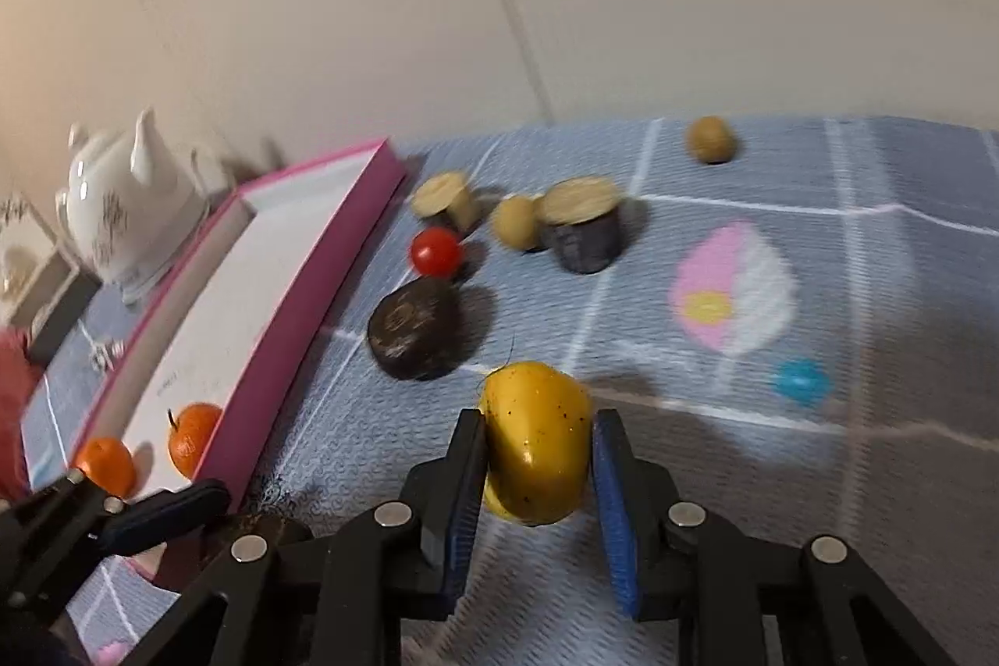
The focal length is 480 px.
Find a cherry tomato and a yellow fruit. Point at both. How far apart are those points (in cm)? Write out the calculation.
Cherry tomato: pixel (435, 251), depth ≈ 21.8 cm
Yellow fruit: pixel (535, 439), depth ≈ 10.9 cm
Gap across the image ≈ 7.1 cm
Depth gap = 21.8 - 10.9 = 10.9 cm
Total distance = sqrt(gap across the image^2 + depth gap^2) = sqrt(7.1^2 + 10.9^2) = 13.0 cm
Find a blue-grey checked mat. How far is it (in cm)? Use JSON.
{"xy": [938, 373], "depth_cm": 12.1}
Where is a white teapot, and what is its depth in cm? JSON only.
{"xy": [130, 209], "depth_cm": 32.9}
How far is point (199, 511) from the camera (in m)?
0.130
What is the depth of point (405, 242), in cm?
26.7
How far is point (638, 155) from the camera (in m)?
0.255
